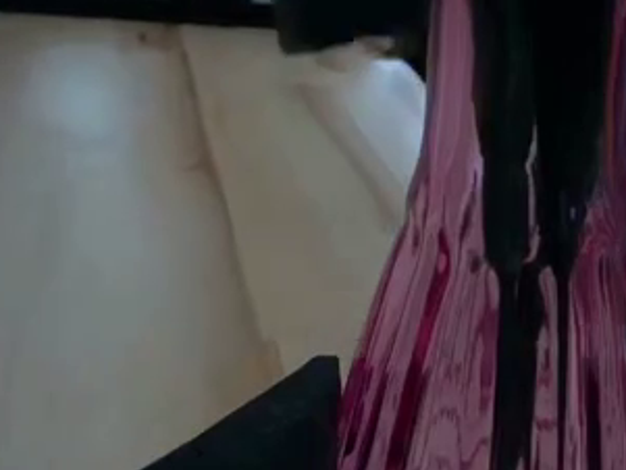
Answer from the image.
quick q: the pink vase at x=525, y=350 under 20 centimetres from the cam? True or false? true
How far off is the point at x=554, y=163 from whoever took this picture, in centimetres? About 7.8 centimetres.
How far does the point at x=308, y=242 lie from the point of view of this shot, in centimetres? Estimated at 31.2 centimetres.
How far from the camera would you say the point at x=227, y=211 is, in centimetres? Depth: 33.0 centimetres.
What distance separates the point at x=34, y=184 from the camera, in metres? The point at x=34, y=184 sits about 0.337 metres away.
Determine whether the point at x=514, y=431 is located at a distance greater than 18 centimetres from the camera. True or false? false
